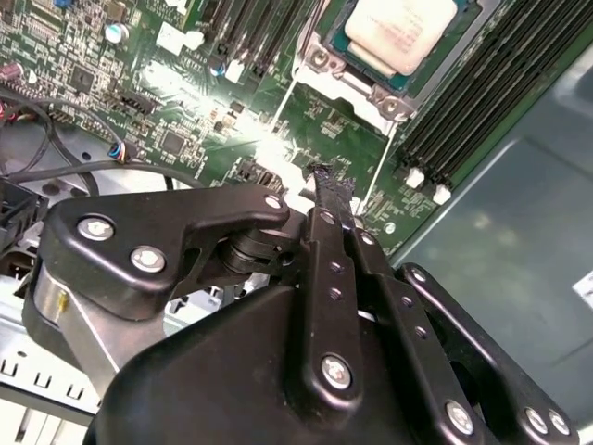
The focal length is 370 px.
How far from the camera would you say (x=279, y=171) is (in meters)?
0.18

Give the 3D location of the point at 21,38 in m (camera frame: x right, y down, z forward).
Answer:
(-0.145, -0.097, 0.194)

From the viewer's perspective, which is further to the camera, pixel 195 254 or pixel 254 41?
pixel 254 41

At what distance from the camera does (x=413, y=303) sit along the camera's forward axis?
0.10 meters

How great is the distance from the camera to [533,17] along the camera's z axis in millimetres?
179

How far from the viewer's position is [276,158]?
17.7cm

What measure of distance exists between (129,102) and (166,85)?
25 millimetres

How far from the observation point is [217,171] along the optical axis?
23.0cm

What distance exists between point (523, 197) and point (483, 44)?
0.08 metres

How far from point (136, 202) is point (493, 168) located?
0.20 m

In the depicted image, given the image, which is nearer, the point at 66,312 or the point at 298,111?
the point at 66,312

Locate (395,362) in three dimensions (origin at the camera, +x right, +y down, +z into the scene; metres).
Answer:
(0.022, 0.031, 0.079)

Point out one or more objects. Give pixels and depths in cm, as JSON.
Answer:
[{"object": "motherboard", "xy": [199, 111], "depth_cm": 21.1}, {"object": "cpu", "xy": [400, 26], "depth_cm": 17.8}]

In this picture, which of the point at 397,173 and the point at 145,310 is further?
the point at 397,173

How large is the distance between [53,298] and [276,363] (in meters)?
0.05

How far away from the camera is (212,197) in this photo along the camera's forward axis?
0.335 feet

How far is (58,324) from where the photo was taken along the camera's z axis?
0.07 metres

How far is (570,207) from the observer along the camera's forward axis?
15.4 cm
